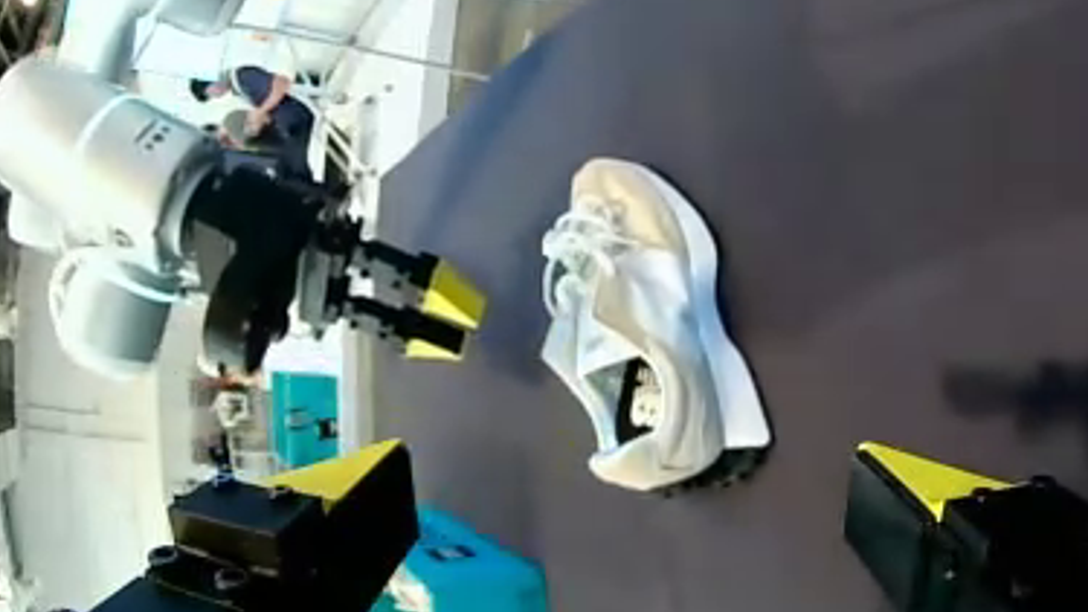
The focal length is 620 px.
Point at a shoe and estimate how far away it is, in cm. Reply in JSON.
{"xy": [642, 346], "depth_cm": 40.2}
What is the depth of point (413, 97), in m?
3.121
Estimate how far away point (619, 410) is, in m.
0.425
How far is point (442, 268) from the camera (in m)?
0.339
